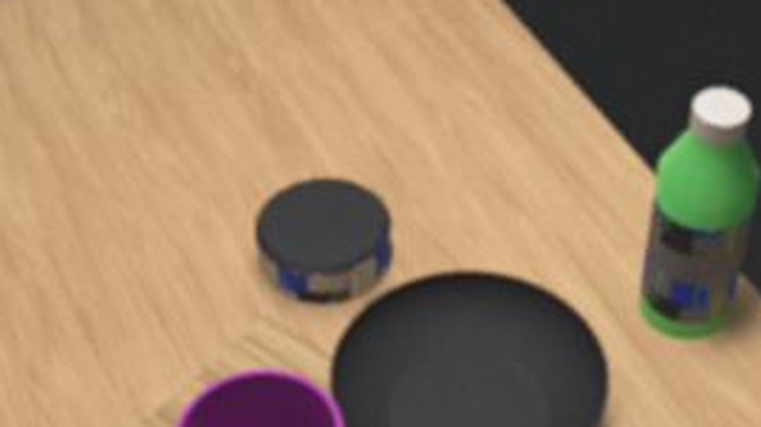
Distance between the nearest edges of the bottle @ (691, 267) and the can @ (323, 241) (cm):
16
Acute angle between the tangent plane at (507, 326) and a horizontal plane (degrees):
36
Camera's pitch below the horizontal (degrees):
45
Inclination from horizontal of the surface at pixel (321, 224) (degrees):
0
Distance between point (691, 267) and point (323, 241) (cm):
22
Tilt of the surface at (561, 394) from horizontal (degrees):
30
